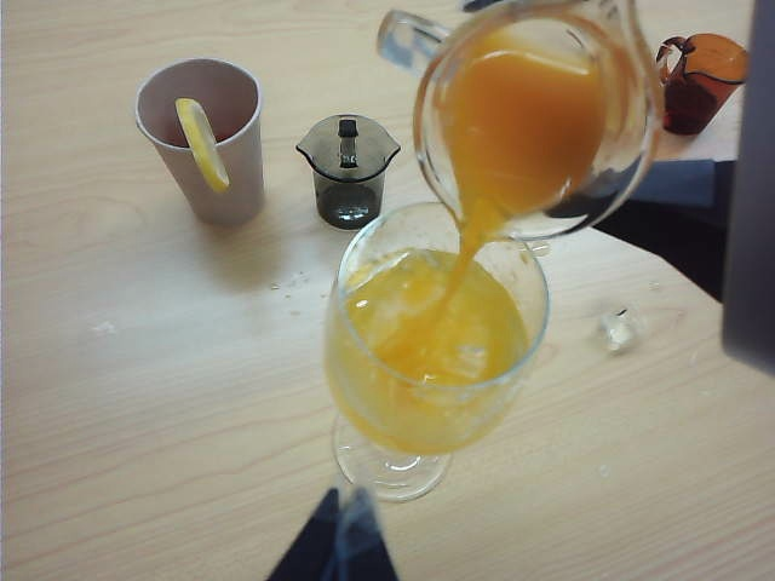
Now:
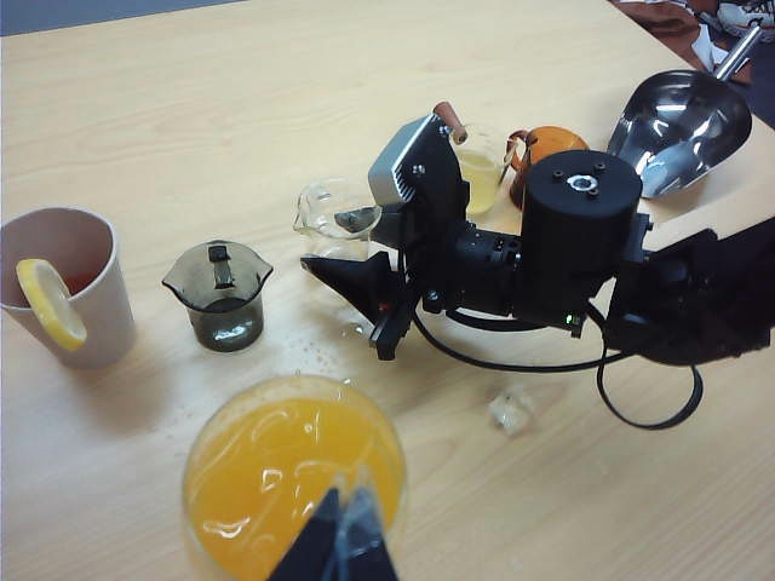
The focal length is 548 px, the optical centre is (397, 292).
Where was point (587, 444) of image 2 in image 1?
[697, 374]
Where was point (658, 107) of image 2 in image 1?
out of view
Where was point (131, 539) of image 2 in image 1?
[247, 377]
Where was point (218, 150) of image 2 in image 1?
[352, 34]
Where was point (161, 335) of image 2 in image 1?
[286, 205]
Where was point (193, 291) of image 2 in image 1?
[321, 162]
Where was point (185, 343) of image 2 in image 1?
[307, 215]
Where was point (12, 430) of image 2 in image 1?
[151, 268]
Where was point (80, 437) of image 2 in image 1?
[209, 283]
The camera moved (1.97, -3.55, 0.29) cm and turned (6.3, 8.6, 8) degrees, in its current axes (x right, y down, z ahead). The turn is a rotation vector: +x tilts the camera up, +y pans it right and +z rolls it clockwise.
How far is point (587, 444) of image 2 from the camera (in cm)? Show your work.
Same point in image 1: (697, 374)
Lens distortion: small
Corrected for the turn = (697, 374) rotated by (-6.3, -8.6, -8) degrees = (614, 394)
Parallax in y = 394 - 444 = -50 px
Pixels from centre = 394 - 292 = 102 px
Depth = (focal length · move down - pixels from centre · move ahead) / parallax = (548 · (-3.55) - 102 · 0.29) / (-50) = (-1945.4 - 29.58) / (-50) = -1974.98 / (-50) = 39.5 cm
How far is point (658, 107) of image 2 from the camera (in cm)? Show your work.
Same point in image 1: out of view, so can't triangulate
Depth by eye ≈ 60.4 cm
